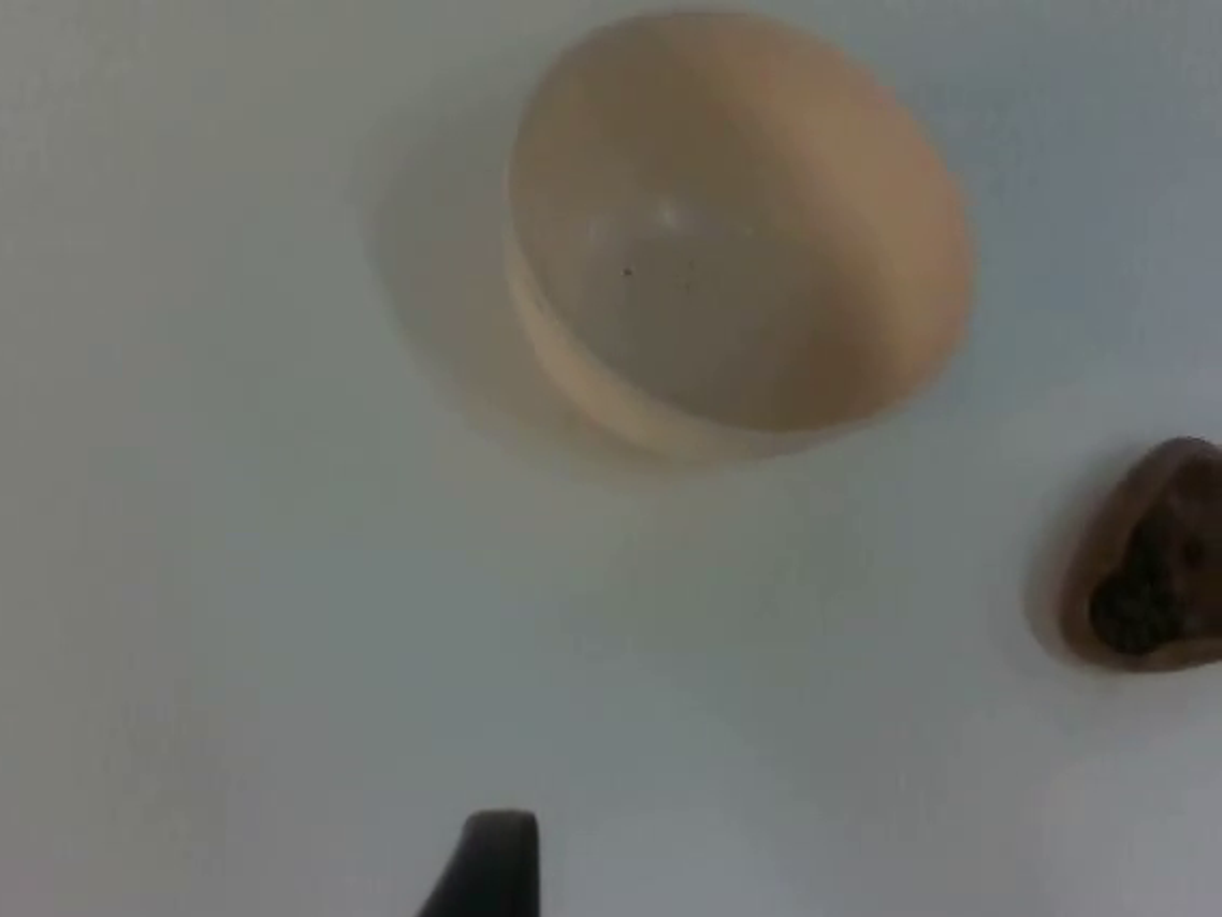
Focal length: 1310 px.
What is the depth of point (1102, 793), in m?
0.43
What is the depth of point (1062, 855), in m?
0.42
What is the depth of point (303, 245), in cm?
42.7
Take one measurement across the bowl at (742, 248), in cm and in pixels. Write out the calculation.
Real size ≈ 14.4 cm
Edges: (505, 247), (964, 216)
Apparent size = √((964 − 505)² + (247 − 216)²) = 460 px
